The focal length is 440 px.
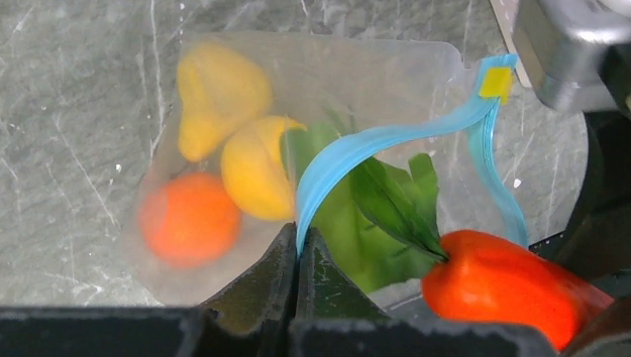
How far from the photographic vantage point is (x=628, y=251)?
0.19 m

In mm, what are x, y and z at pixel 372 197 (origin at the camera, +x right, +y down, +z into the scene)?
(24, 8, 187)

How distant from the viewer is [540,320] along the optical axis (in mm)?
188

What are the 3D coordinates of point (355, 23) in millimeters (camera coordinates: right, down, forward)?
(37, -142, 399)

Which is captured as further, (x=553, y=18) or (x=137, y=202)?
(x=137, y=202)

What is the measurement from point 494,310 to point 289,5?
0.30m

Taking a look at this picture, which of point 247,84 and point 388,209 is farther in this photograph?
point 247,84

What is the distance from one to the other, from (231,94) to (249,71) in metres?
0.03

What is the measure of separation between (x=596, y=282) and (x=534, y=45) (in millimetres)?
157

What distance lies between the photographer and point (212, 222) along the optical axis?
1.129ft

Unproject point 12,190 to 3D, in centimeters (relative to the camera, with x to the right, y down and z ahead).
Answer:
(-24.2, 0.9, 34.8)

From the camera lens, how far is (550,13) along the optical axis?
102 mm

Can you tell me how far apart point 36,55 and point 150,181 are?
12.9 cm

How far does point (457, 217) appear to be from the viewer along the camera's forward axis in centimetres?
45.1

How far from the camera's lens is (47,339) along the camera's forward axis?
33mm

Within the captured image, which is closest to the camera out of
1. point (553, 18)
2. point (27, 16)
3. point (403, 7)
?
point (553, 18)

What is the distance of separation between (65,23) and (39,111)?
72mm

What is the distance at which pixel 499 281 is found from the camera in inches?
7.25

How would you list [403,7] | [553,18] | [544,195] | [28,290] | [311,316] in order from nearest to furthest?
[311,316], [553,18], [28,290], [403,7], [544,195]

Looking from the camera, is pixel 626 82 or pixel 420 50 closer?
pixel 626 82

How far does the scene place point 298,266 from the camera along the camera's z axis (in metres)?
0.11

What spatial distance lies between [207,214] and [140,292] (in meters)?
0.11

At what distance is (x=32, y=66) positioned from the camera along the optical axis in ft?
1.12
